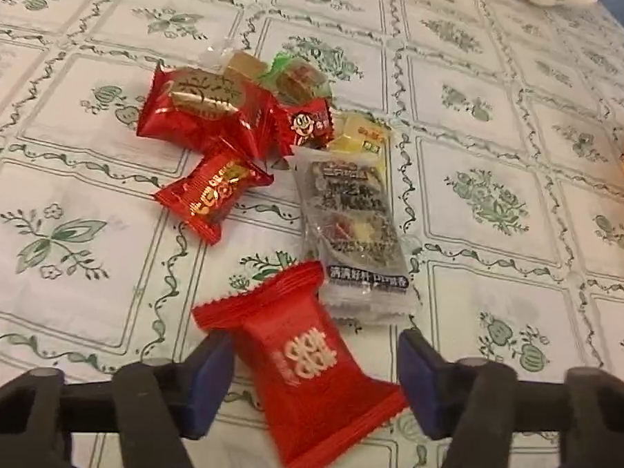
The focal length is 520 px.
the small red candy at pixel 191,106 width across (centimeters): 4
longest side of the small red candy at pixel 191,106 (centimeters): 6
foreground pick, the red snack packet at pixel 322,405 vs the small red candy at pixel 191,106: red snack packet
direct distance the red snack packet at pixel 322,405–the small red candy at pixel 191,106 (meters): 0.14
